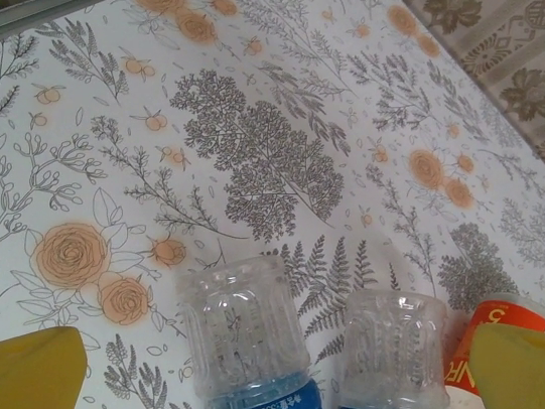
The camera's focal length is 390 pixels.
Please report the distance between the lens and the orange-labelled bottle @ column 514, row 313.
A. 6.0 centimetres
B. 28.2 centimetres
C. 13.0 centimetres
B.
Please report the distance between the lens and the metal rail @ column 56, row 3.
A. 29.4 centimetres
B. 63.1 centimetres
A.
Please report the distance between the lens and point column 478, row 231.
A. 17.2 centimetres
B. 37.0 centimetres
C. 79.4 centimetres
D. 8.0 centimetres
B.
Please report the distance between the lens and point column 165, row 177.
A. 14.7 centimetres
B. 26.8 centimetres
B.
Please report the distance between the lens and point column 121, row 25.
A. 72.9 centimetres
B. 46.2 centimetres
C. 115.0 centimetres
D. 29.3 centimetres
D.
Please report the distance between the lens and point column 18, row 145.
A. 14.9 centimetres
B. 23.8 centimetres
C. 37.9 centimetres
B.
